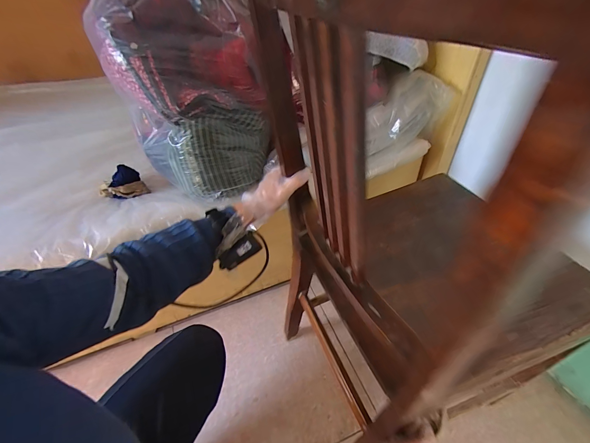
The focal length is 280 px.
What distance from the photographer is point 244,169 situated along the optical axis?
70.0 cm

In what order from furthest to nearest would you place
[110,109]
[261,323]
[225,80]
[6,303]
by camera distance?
[110,109], [261,323], [225,80], [6,303]

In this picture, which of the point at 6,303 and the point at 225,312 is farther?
the point at 225,312

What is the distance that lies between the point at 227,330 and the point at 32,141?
3.163 ft

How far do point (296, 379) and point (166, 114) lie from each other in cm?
77.1

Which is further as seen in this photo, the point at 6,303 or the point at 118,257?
the point at 118,257

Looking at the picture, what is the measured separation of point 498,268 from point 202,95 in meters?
0.637

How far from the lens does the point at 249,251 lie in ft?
1.503

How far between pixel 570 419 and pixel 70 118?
1888mm

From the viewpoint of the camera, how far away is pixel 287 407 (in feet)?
2.496

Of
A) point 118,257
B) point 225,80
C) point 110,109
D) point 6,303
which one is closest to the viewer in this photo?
point 6,303

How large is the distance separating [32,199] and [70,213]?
7.61 inches

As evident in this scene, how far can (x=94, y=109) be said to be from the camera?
1.112m

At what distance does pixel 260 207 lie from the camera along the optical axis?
480mm

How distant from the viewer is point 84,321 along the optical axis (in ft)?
0.999

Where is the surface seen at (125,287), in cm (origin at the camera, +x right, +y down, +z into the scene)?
(-21.4, 8.3, 35.1)

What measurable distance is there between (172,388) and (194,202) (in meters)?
0.409

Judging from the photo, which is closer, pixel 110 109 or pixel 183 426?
pixel 183 426

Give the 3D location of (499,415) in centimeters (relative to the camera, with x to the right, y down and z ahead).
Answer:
(53.0, 50.3, 71.9)

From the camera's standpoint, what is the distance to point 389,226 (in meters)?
0.590

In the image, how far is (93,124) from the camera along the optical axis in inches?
40.19

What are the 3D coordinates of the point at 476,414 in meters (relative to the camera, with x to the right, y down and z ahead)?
(0.478, 0.507, 0.733)

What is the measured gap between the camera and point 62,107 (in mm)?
1242
